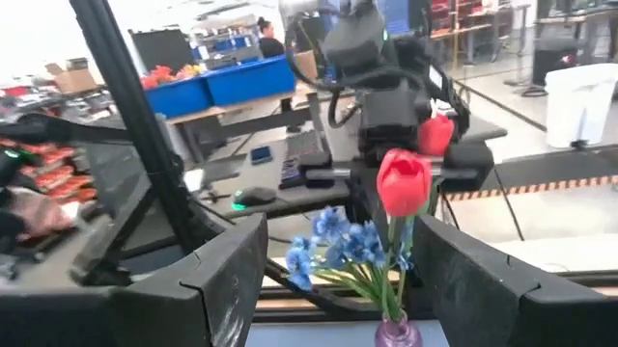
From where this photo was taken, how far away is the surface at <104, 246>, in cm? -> 59.1 cm.
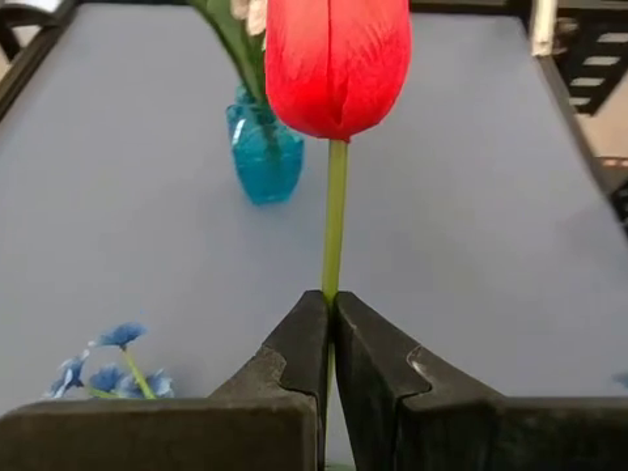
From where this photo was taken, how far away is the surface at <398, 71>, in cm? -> 9.5 cm.
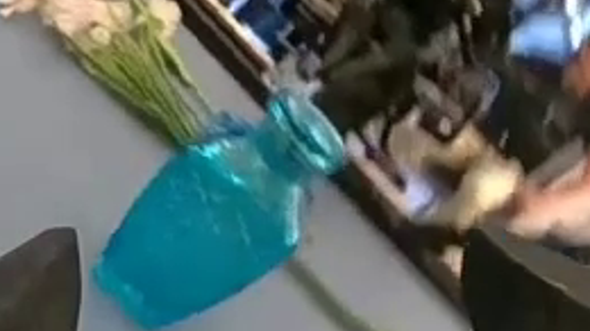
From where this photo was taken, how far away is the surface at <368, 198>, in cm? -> 76.8 cm.
